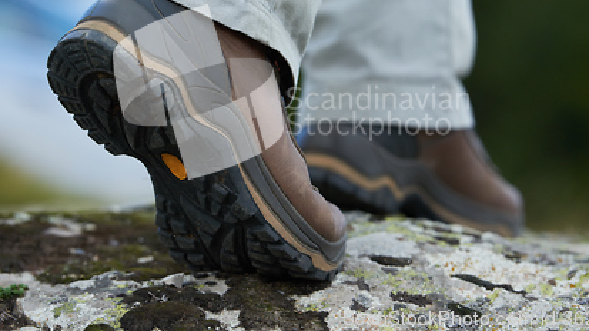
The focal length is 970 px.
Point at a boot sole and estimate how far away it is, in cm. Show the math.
Pixel: (201, 203)
Opposite edges: (50, 54), (333, 277)
Size in pixels = √((333 - 50)² + (277 - 54)²) = 360 px
True size ≈ 26.2 cm
Depth = focal length · true size / size in pixels = 970 · 26.2 / 360 = 70.6 cm
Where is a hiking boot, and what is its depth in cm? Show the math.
Pixel: (198, 136)
Opposite edges: (90, 10), (324, 278)
Size in pixels = √((324 - 90)² + (278 - 10)²) = 356 px
True size ≈ 25.4 cm
Depth = focal length · true size / size in pixels = 970 · 25.4 / 356 = 69.2 cm
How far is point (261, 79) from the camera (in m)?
0.713
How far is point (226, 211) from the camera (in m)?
0.699
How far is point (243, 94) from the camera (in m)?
0.700
